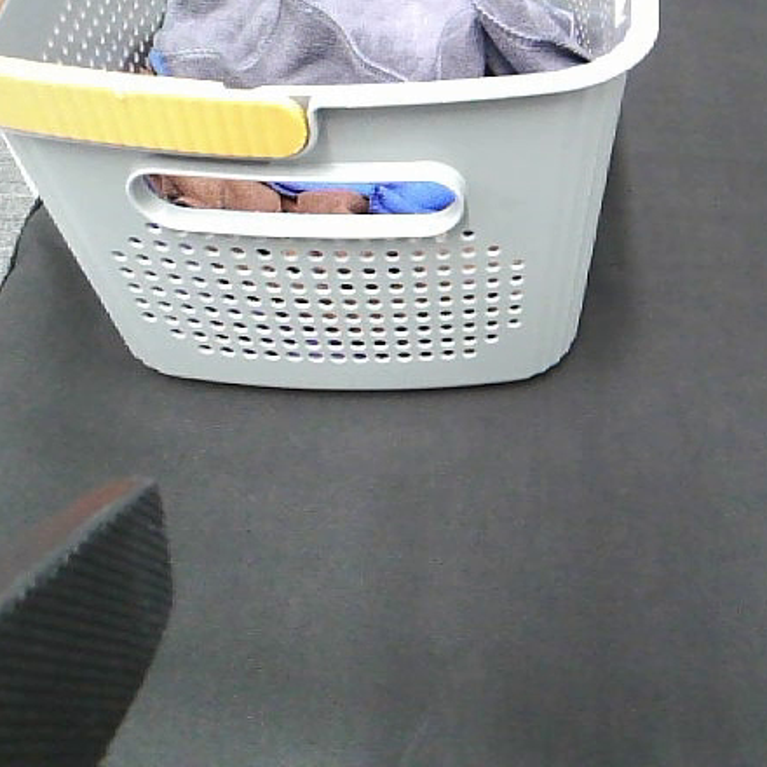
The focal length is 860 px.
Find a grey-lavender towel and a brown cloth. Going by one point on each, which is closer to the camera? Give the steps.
Grey-lavender towel: at (358, 9), depth ~ 50.1 cm
Brown cloth: at (241, 196), depth ~ 43.3 cm
Compare the depths: 43.3 < 50.1
Closer to the camera: brown cloth
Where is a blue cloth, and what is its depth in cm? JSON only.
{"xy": [412, 199], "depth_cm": 42.6}
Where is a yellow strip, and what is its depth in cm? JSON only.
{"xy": [129, 105], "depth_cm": 27.7}
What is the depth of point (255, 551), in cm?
37.7
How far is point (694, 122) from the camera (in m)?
0.577
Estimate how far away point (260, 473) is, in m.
0.402
